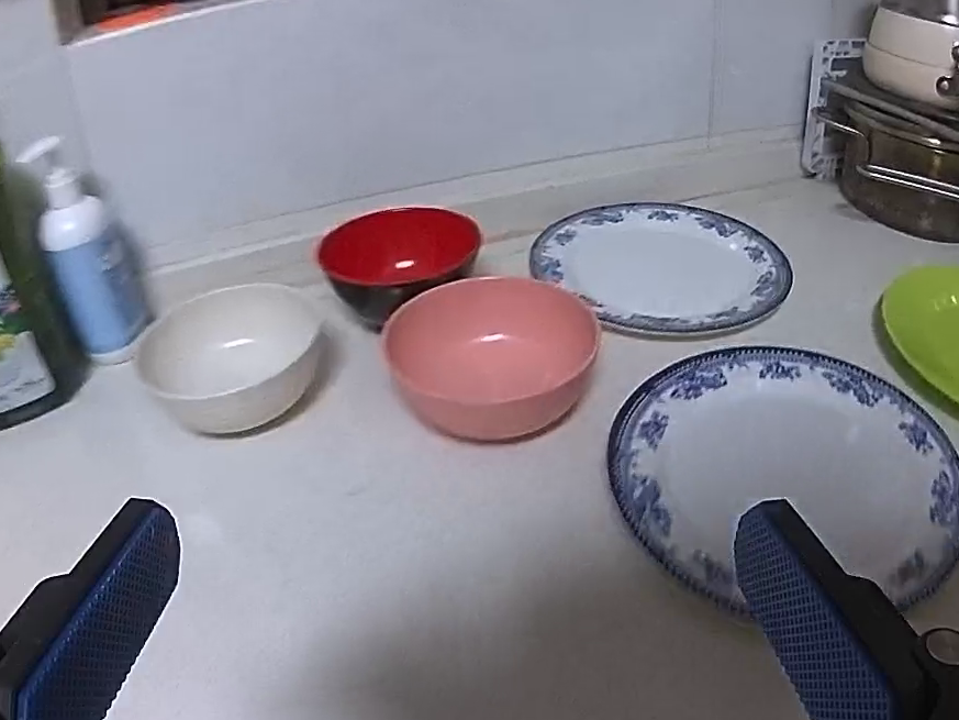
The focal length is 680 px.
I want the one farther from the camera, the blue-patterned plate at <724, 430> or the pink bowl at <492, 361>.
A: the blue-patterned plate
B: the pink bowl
B: the pink bowl
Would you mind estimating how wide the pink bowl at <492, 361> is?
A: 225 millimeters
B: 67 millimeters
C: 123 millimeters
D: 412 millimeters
C: 123 millimeters
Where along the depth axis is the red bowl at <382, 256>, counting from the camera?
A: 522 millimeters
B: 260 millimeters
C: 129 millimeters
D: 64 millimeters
A: 522 millimeters
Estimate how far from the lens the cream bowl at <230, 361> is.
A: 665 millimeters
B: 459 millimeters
B: 459 millimeters
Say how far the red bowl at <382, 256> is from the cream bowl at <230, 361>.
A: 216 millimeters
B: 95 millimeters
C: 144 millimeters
C: 144 millimeters
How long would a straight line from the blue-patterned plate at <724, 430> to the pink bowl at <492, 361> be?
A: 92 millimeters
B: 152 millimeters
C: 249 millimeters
B: 152 millimeters
